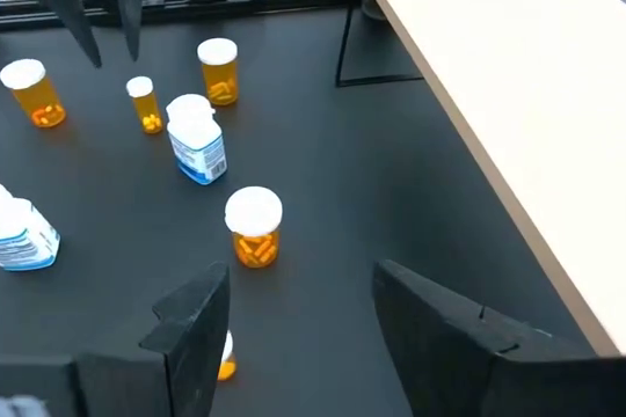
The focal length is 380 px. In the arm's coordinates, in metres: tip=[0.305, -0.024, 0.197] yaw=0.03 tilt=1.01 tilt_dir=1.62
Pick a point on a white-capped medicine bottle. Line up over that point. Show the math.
White-capped medicine bottle: pixel (6, 229)
Going straight down, the gripper lands at: (290, 405)
Error right in the picture: about -0.222 m
Error up in the picture: about 0.116 m
Picture right, in the arm's axes = (cos(yaw), sin(yaw)) = (cos(0.03), sin(0.03)) = (1.000, 0.030)
Picture up, in the arm's axes = (-sin(yaw), cos(yaw)) = (-0.030, 1.000)
Move = error right * picture right + error up * picture up = -0.222 * (1.000, 0.030) + 0.116 * (-0.030, 1.000) = (-0.225, 0.109) m
New position = tip + move = (0.305, -0.024) + (-0.225, 0.109) = (0.080, 0.085) m
Distance to move = sqrt((-0.225)^2 + 0.109^2) = 0.250 m
Lined up to begin with (within 0.02 m)? 0.250 >= 0.02, so no
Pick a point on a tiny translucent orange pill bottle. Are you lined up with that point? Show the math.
Tiny translucent orange pill bottle: pixel (24, 79)
Going straight down, the gripper lands at: (290, 405)
Error right in the picture: about -0.279 m
Error up in the picture: about 0.311 m
Picture right, in the arm's axes = (cos(yaw), sin(yaw)) = (cos(0.03), sin(0.03)) = (1.000, 0.030)
Picture up, in the arm's axes = (-sin(yaw), cos(yaw)) = (-0.030, 1.000)
Move = error right * picture right + error up * picture up = -0.279 * (1.000, 0.030) + 0.311 * (-0.030, 1.000) = (-0.288, 0.303) m
New position = tip + move = (0.305, -0.024) + (-0.288, 0.303) = (0.017, 0.279) m
Distance to move = sqrt((-0.288)^2 + 0.303^2) = 0.418 m
Lined up (within 0.02 m)? 0.418 >= 0.02, so no
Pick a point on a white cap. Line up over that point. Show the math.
White cap: pixel (254, 210)
Going straight down, the gripper lands at: (290, 405)
Error right in the picture: about -0.023 m
Error up in the picture: about 0.128 m
Picture right, in the arm's axes = (cos(yaw), sin(yaw)) = (cos(0.03), sin(0.03)) = (1.000, 0.030)
Picture up, in the arm's axes = (-sin(yaw), cos(yaw)) = (-0.030, 1.000)
Move = error right * picture right + error up * picture up = -0.023 * (1.000, 0.030) + 0.128 * (-0.030, 1.000) = (-0.027, 0.127) m
New position = tip + move = (0.305, -0.024) + (-0.027, 0.127) = (0.278, 0.103) m
Distance to move = sqrt((-0.027)^2 + 0.127^2) = 0.130 m
Lined up to begin with (within 0.02 m)? 0.130 >= 0.02, so no
